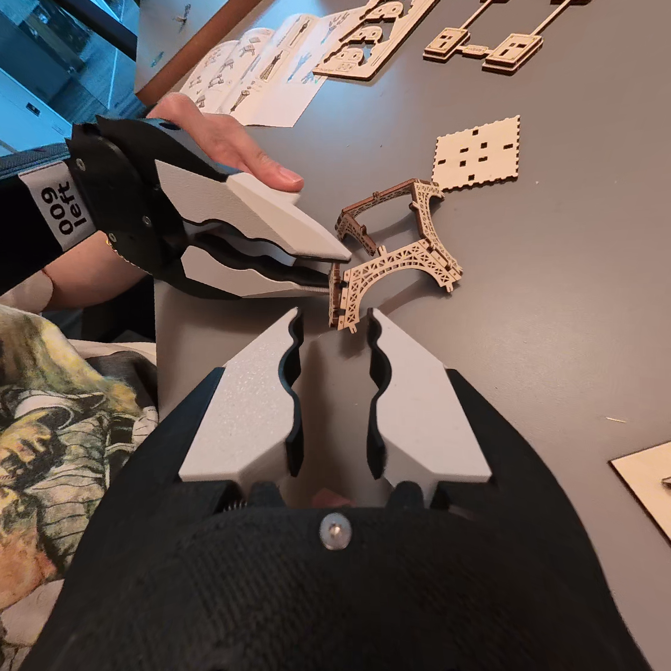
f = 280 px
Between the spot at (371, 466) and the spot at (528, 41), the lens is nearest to the spot at (371, 466).
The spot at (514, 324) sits 13.1 centimeters from the camera.
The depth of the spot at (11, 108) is 308.1 centimeters.
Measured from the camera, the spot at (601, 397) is 10.9 centimeters away.
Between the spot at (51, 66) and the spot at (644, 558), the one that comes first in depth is the spot at (644, 558).
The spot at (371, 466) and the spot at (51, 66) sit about 608.8 centimeters from each other.
